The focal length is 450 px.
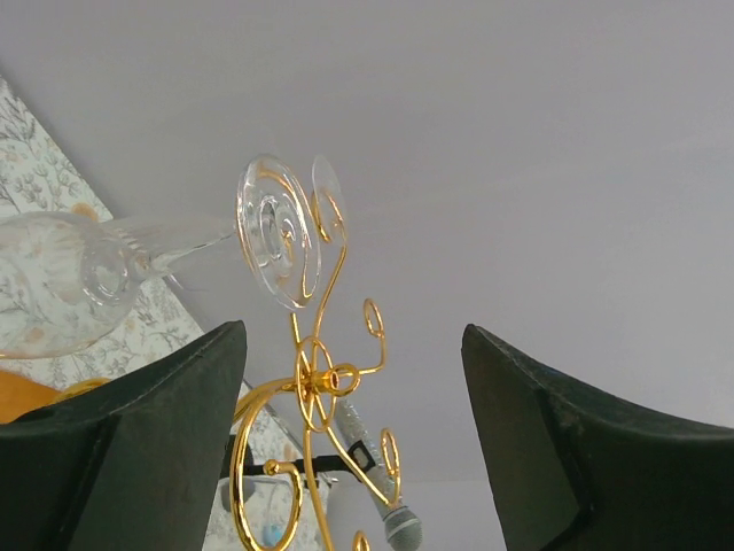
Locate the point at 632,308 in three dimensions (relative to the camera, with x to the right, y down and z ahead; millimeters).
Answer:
(414, 43, 672)

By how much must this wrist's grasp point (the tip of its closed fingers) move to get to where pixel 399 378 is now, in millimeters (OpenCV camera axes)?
(78, 163, 678)

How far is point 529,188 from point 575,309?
0.241 meters

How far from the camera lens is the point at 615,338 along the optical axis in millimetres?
721

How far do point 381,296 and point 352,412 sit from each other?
0.622 ft

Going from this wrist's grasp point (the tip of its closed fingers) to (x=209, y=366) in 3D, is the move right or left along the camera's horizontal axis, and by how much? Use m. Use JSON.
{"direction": "left", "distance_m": 0.037}

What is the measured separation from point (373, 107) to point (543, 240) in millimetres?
288

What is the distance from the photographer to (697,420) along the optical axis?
0.877 metres

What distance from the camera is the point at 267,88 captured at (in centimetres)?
46.8

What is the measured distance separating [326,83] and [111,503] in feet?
1.500

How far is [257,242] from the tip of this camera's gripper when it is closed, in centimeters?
6.2

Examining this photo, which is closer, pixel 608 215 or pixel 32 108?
pixel 32 108

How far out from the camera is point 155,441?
0.086 meters

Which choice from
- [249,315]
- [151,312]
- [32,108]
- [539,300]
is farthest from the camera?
[249,315]

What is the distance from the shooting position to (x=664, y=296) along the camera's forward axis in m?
0.651

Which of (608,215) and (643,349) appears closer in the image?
(608,215)

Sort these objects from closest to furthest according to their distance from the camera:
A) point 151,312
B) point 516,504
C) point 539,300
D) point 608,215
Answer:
point 516,504 → point 608,215 → point 151,312 → point 539,300

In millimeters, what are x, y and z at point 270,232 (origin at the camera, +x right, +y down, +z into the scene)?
(-37, -20, 192)

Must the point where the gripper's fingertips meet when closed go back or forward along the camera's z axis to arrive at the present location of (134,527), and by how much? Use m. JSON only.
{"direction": "back", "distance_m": 0.070}

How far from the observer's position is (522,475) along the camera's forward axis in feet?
0.319

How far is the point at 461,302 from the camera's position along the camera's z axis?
0.681 m

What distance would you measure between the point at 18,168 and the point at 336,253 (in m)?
0.367

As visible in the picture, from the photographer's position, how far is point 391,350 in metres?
0.772

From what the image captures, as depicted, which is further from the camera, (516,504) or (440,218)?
(440,218)

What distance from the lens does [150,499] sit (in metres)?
0.084

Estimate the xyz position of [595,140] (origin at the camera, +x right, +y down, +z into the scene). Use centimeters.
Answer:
(26.4, -15.4, 49.6)

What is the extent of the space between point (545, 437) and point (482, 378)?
0.043 m
